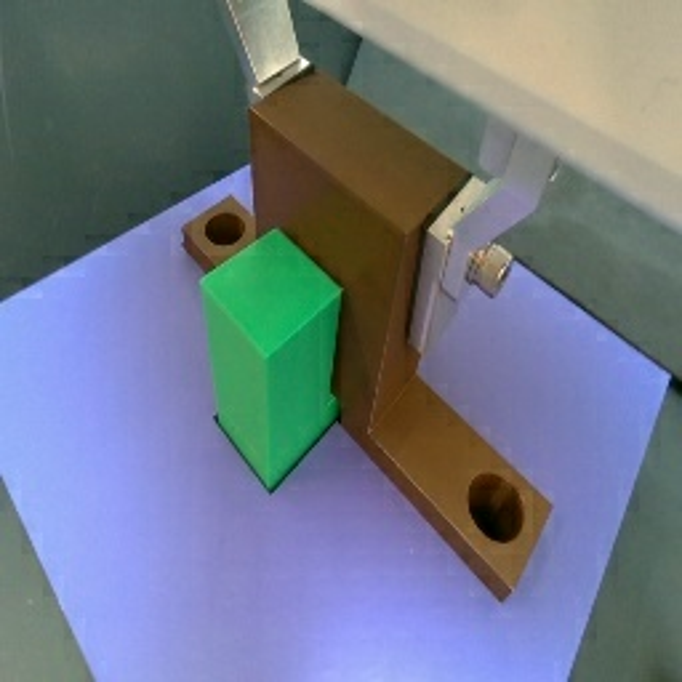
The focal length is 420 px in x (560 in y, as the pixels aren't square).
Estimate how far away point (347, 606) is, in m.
0.131
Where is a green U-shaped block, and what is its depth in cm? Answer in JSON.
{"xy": [270, 313], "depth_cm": 11.7}
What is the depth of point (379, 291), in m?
0.115
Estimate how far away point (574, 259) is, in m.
0.294
